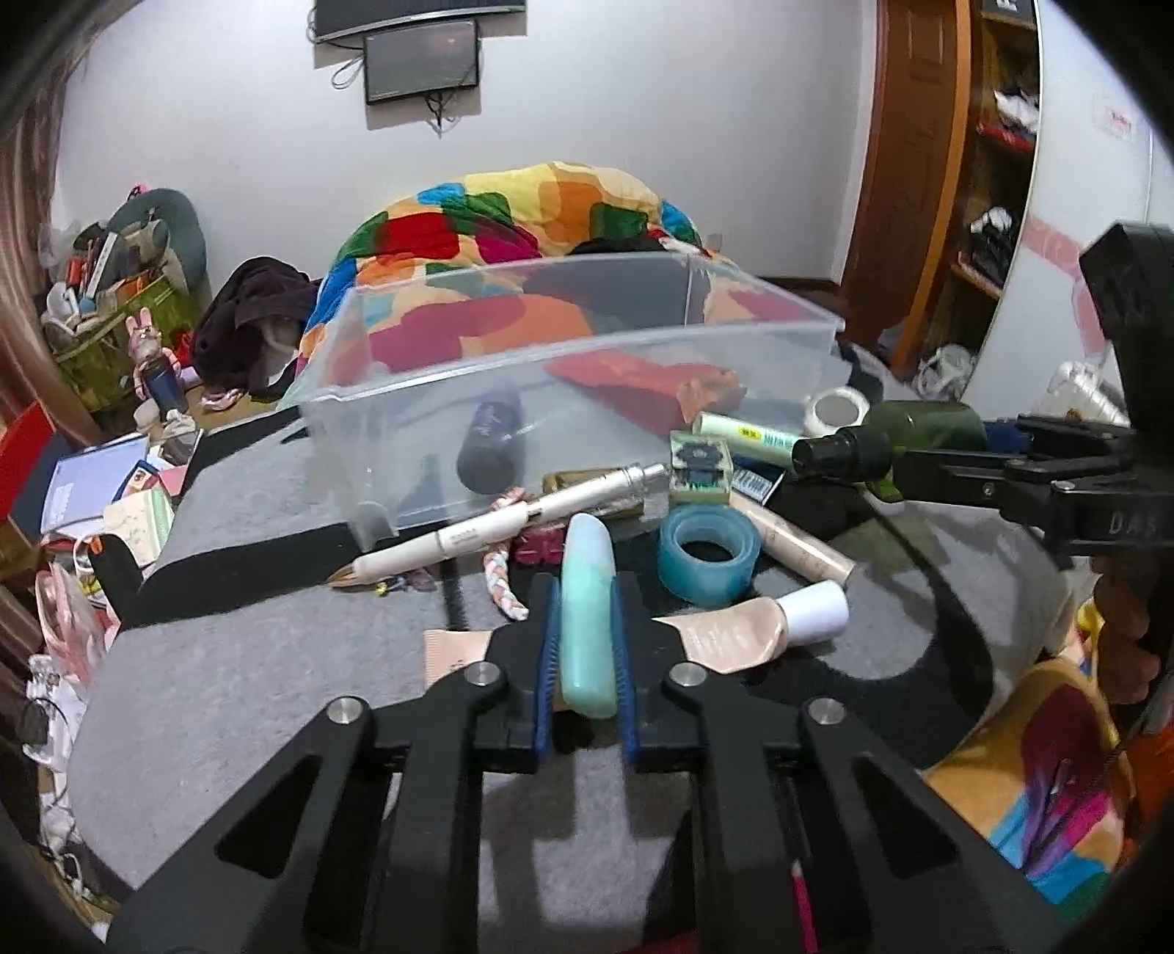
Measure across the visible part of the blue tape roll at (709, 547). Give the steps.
Real size: about 3.8 cm
Edge pixels: (657, 557), (759, 557)
Apparent size = 759 - 657 = 102 px
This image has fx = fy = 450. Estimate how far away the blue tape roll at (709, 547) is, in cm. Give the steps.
Distance from the camera = focal length * real size / apparent size = 450 * 3.8 / 102 = 16.8 cm
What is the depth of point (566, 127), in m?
1.349
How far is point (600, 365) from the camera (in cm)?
17.4
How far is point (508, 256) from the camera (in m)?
0.768
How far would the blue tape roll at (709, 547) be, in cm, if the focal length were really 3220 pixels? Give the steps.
Distance from the camera = focal length * real size / apparent size = 3220 * 3.8 / 102 = 120.0 cm
